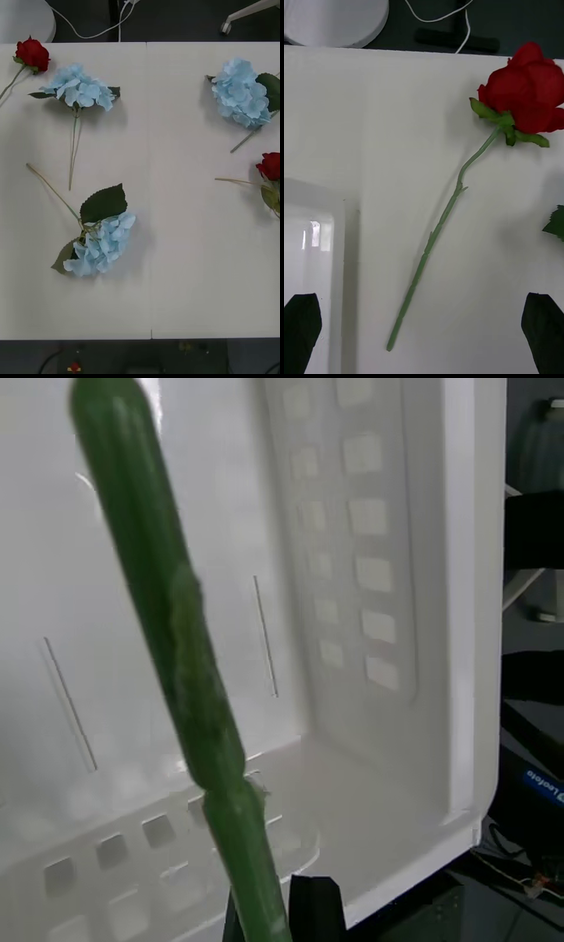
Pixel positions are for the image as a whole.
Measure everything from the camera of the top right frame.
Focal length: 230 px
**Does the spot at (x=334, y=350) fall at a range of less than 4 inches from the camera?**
no

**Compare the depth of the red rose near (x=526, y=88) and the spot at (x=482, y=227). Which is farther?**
the spot at (x=482, y=227)

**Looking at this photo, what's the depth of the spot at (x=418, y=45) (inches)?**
42.3 inches

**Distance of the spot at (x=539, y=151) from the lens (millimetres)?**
257 millimetres

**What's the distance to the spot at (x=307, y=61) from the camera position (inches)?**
10.0 inches

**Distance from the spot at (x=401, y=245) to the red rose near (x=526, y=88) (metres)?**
0.189 metres

